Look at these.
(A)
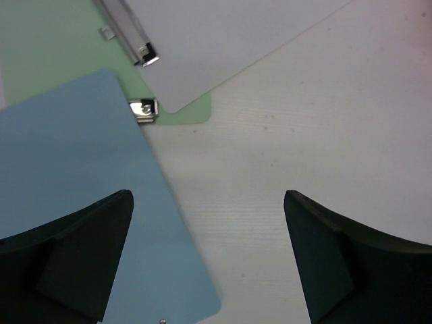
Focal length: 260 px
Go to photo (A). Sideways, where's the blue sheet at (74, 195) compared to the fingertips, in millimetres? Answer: 154 millimetres left.
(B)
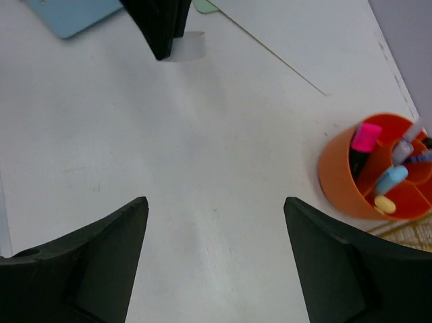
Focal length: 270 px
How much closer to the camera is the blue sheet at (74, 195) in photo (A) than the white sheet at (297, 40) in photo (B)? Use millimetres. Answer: 195 millimetres.
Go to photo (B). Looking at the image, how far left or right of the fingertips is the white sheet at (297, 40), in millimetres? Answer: 150 millimetres right.
